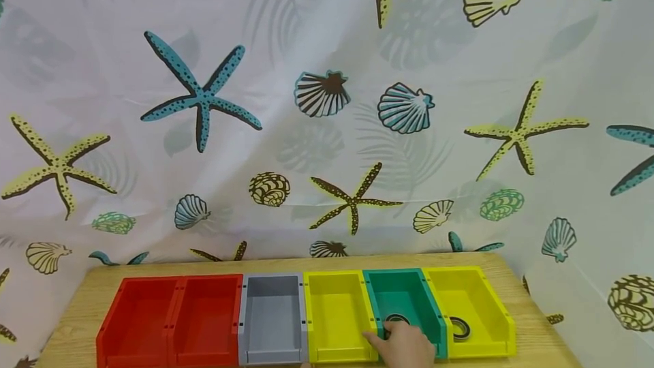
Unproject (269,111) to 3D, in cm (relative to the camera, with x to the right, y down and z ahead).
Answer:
(-9.4, -13.0, 55.5)

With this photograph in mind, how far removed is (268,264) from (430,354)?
0.418 m

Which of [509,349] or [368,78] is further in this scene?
[509,349]

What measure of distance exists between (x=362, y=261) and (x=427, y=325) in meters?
0.212

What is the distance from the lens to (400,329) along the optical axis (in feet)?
1.812

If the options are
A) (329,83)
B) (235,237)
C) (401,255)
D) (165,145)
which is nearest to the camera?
(329,83)

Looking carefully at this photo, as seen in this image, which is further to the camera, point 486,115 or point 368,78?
point 486,115

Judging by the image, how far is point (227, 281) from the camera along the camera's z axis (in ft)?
2.170

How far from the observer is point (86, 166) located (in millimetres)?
585

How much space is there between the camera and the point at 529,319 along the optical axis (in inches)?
28.71

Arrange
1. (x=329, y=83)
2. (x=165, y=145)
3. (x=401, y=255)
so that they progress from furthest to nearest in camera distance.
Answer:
(x=401, y=255) → (x=165, y=145) → (x=329, y=83)

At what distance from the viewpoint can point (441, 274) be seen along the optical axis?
728mm

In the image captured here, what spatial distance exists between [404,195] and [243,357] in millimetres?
457

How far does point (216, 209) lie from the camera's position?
693 millimetres

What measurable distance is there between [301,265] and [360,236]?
0.159m

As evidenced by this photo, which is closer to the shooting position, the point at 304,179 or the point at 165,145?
the point at 165,145

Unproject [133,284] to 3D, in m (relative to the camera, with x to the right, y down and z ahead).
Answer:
(-0.381, 0.220, 0.629)

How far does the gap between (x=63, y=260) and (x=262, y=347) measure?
0.456 meters

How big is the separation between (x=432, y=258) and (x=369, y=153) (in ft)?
1.262

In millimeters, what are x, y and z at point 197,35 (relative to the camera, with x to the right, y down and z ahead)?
(-184, -233, 479)

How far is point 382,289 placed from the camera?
0.704m

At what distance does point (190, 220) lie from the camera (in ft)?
2.226

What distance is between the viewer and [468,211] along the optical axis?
2.615 ft
